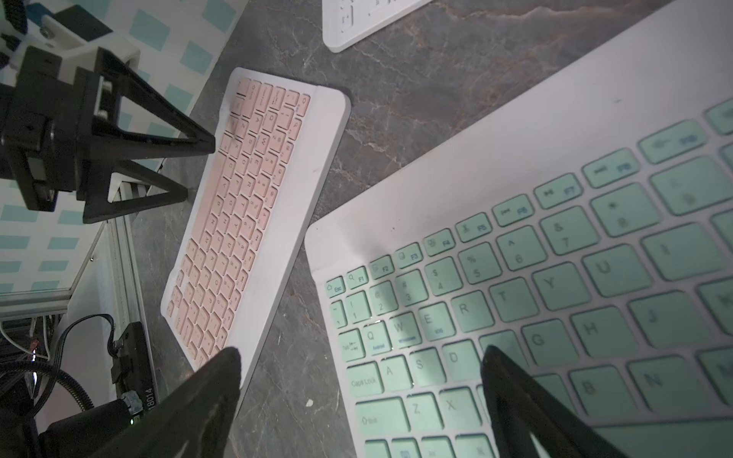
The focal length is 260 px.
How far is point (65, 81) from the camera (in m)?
0.154
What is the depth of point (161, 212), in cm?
30.5
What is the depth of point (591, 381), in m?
0.093
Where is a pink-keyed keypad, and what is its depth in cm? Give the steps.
Pixel: (245, 178)
Endpoints: (189, 355), (274, 85)
Size in the image = √((274 − 189)² + (355 − 85)²) = 283 px
Actual size ≈ 23.5 cm
Distance from the camera = focal length × actual size / size in the image = 260 × 23.5 / 283 = 21.6 cm
